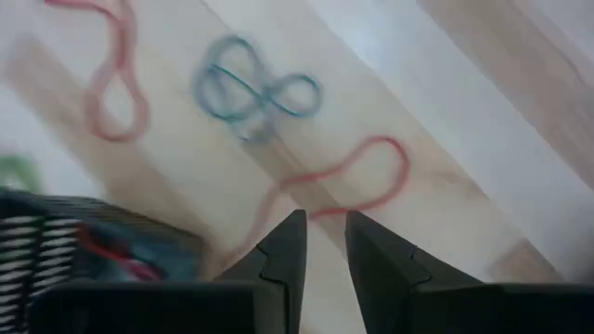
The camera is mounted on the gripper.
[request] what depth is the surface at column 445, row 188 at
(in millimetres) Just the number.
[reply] 180
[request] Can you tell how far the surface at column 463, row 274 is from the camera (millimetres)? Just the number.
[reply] 63
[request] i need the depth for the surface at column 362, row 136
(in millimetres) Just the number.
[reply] 182
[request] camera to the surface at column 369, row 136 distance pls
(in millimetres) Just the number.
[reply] 182
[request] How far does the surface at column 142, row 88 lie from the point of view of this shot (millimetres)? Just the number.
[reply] 193
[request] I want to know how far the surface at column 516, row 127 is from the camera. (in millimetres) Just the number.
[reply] 173
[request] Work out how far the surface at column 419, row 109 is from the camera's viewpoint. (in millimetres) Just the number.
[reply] 177
